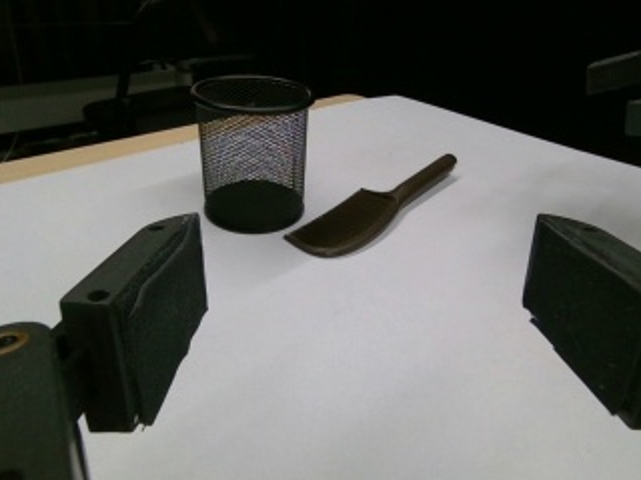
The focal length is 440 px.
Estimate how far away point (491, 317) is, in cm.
28.1
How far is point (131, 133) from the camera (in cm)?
103.3
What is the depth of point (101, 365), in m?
0.071
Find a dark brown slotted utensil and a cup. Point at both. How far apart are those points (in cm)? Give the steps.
Dark brown slotted utensil: at (343, 231), depth ≈ 34.3 cm
Cup: at (245, 179), depth ≈ 31.2 cm
Offset in the image plane ≈ 8.0 cm
Depth offset = 34.3 - 31.2 = 3.1 cm
Straight-line distance = √(offset in the image plane² + depth offset²) = √(8.0² + 3.1²) = 8.6 cm
